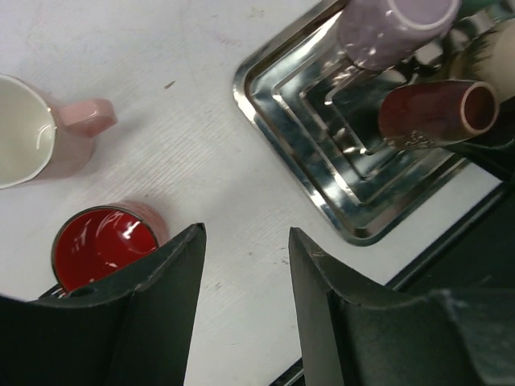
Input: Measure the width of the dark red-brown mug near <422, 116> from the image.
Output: ~5.7 cm.
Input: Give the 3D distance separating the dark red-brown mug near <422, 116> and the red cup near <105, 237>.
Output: ~33.6 cm.
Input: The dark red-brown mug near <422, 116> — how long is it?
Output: ~10.9 cm.
